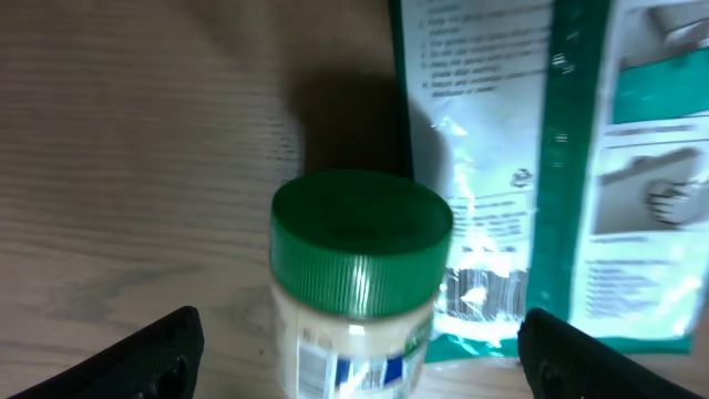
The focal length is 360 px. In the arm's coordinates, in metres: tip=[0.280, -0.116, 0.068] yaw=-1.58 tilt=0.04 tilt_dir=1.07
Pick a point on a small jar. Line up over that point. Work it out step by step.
Small jar: pixel (353, 299)
Going straight down, the gripper lands at: (356, 292)
Gap right in the picture ≈ -0.001 m
Gap up in the picture ≈ -0.002 m
Picture right, in the arm's axes = (cos(yaw), sin(yaw)) = (cos(-1.58), sin(-1.58)) = (-0.009, -1.000)
Picture up, in the arm's axes = (-sin(yaw), cos(yaw)) = (1.000, -0.009)
Move = gap right · picture right + gap up · picture up = -0.001 · (-0.009, -1.000) + (-0.002) · (1.000, -0.009) = (-0.002, 0.001) m
Target = tip + move = (0.280, -0.116) + (-0.002, 0.001) = (0.278, -0.115) m
Length of the move = √((-0.002)² + 0.001²) = 0.002 m
Lined up before moving (within 0.02 m)? 0.002 < 0.02, so yes
